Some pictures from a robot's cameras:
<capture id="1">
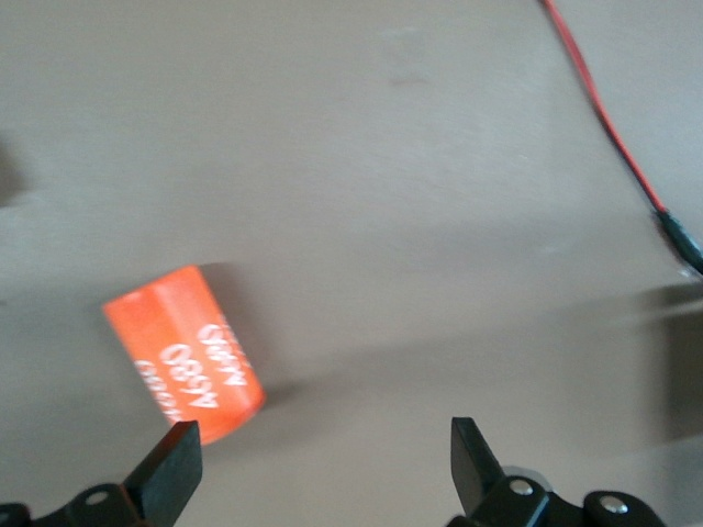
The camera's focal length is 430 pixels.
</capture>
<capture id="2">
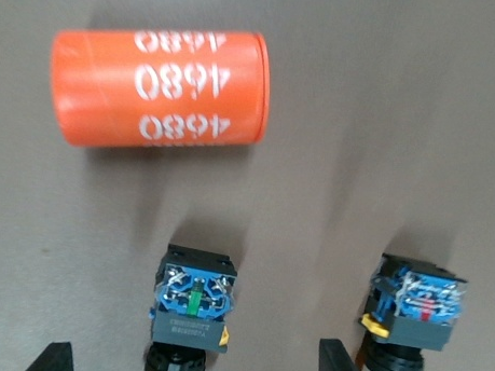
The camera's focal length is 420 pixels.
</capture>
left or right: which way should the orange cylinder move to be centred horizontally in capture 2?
Right

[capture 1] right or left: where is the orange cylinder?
Left

